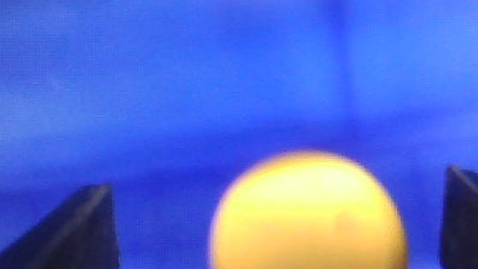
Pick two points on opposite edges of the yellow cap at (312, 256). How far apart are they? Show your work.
Physical size: about 3.8 cm
Edge pixels: (211, 266), (407, 247)
Size in the image = sqrt((407 - 211)^2 + (266 - 247)^2) = 197 px
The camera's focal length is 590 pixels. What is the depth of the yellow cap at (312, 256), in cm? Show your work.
Depth = focal length * physical size / size in the image = 590 * 3.8 / 197 = 11.4 cm
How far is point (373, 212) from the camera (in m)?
0.113
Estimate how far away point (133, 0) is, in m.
0.087
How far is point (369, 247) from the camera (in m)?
0.109
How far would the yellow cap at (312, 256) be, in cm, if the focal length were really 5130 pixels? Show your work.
Depth = focal length * physical size / size in the image = 5130 * 3.8 / 197 = 99.0 cm
